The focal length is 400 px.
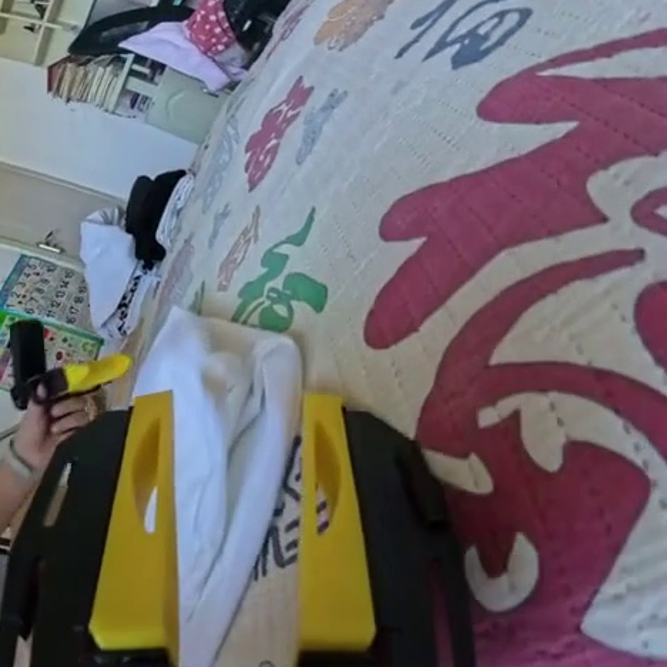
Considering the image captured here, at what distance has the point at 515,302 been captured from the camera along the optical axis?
0.113 m

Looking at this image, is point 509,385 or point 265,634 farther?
point 265,634

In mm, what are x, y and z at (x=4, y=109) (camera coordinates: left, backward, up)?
(2209, -2043, 1790)

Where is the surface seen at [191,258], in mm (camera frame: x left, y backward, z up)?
(189, -522, 107)

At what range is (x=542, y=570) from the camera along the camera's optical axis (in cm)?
7.7

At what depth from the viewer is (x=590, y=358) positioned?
90mm

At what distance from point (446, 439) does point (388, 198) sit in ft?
0.379

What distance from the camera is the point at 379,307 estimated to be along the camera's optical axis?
163mm

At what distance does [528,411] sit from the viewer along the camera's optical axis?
9.9 cm

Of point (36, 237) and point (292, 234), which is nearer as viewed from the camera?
point (292, 234)

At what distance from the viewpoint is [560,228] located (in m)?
0.108

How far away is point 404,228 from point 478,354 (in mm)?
71

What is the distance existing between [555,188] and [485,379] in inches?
2.46

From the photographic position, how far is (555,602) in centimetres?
7.2

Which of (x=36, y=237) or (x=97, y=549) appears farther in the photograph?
(x=36, y=237)

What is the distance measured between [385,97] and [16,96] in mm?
3253

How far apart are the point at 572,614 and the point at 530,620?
10 mm

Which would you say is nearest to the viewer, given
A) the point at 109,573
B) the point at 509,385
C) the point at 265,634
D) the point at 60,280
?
the point at 109,573

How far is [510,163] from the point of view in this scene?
13.1cm

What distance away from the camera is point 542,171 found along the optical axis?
4.69 inches

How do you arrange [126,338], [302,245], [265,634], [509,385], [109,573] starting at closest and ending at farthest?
[109,573]
[509,385]
[265,634]
[302,245]
[126,338]

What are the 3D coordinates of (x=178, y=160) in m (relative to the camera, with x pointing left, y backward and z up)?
(1.062, -2.683, 1.310)

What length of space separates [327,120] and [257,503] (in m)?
0.263
